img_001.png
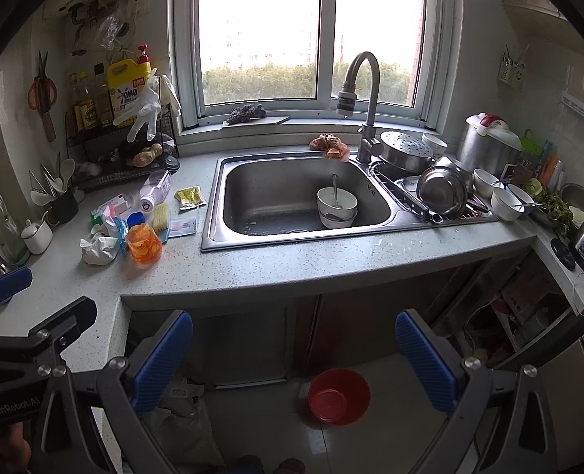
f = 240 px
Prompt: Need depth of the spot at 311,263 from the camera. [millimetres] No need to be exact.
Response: The camera sees the spot at 311,263 at a depth of 403 millimeters.

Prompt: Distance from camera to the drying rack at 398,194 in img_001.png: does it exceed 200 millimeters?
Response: Yes.

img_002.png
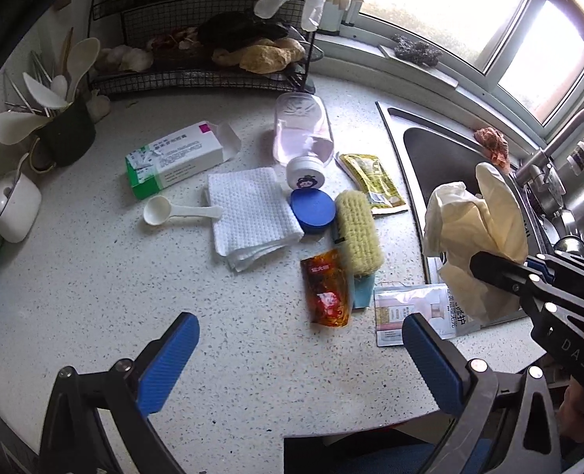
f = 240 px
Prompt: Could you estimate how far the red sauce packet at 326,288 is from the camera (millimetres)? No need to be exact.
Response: The depth of the red sauce packet at 326,288 is 199 millimeters.

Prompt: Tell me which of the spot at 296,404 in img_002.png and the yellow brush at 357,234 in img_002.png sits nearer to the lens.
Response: Measured from the camera, the closer of the spot at 296,404 in img_002.png and the yellow brush at 357,234 in img_002.png is the spot at 296,404 in img_002.png.

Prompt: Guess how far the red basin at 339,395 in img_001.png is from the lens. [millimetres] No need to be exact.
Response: The red basin at 339,395 in img_001.png is at a depth of 814 millimeters.

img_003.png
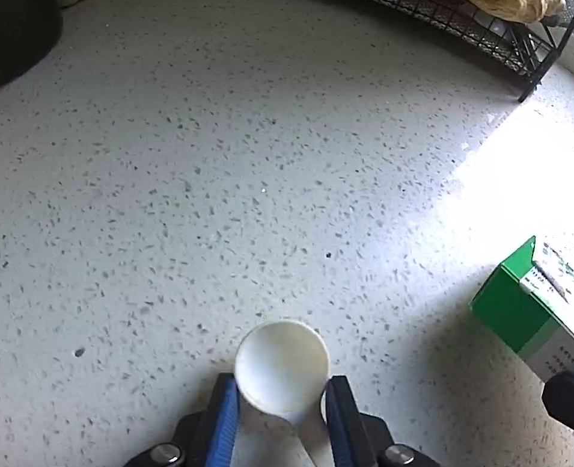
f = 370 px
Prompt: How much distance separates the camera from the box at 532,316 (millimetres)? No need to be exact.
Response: Measured from the camera, the box at 532,316 is 103 millimeters away.

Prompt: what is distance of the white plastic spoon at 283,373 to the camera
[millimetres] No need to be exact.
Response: The white plastic spoon at 283,373 appears at a camera distance of 106 millimeters.

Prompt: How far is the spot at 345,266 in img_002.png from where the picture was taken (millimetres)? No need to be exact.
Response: The spot at 345,266 in img_002.png has a depth from the camera of 208 millimeters.

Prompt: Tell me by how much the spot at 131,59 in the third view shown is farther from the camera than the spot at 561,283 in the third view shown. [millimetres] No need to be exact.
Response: Relative to the camera, the spot at 131,59 in the third view shown is deeper than the spot at 561,283 in the third view shown by 74 millimeters.

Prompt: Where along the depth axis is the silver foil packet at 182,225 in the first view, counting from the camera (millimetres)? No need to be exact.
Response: By my estimate, the silver foil packet at 182,225 in the first view is 470 millimeters from the camera.

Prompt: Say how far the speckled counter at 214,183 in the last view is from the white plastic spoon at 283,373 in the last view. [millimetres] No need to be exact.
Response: The actual distance between the speckled counter at 214,183 in the last view and the white plastic spoon at 283,373 in the last view is close to 86 millimeters.

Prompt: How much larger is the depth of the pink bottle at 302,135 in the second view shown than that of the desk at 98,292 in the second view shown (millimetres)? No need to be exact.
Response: The camera's distance to the pink bottle at 302,135 in the second view shown is greater than its distance to the desk at 98,292 in the second view shown by 65 millimeters.

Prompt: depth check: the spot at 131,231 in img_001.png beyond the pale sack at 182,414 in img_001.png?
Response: No.

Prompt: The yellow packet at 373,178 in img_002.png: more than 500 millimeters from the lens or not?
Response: No.

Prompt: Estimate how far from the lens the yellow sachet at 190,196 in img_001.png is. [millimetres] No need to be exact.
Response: The camera is separated from the yellow sachet at 190,196 in img_001.png by 544 millimeters.

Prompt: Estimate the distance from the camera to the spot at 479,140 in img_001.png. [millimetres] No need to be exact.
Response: The spot at 479,140 in img_001.png appears at a camera distance of 616 millimeters.

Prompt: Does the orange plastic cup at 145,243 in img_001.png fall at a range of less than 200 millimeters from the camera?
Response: No.

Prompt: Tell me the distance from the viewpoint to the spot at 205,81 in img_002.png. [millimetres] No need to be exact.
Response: The spot at 205,81 in img_002.png appears at a camera distance of 293 millimeters.

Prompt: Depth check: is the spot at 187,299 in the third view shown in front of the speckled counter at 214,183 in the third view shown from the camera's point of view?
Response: Yes.

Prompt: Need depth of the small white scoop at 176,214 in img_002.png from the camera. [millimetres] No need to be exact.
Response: The camera is separated from the small white scoop at 176,214 in img_002.png by 211 millimeters.

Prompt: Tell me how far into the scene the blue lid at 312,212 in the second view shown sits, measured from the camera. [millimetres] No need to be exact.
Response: The distance from the camera to the blue lid at 312,212 in the second view shown is 224 millimeters.

